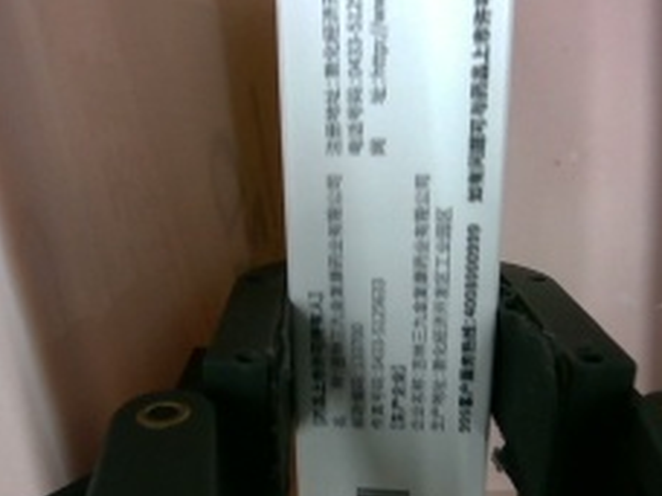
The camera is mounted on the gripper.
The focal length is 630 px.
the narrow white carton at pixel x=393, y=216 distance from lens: 8 cm.
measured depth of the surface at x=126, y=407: 7 cm.
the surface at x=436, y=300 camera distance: 8 cm.
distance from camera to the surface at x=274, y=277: 9 cm.
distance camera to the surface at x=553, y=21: 16 cm.
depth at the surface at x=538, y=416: 8 cm.
